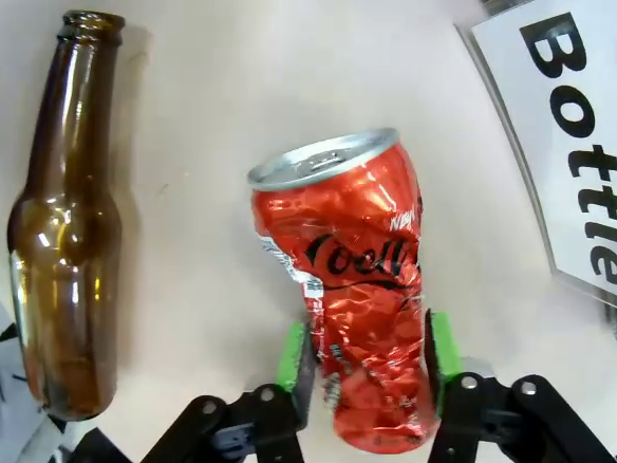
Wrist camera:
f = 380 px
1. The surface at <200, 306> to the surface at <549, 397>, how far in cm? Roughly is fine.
Around 15 cm
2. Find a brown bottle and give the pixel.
<64, 235>
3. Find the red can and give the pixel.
<357, 286>
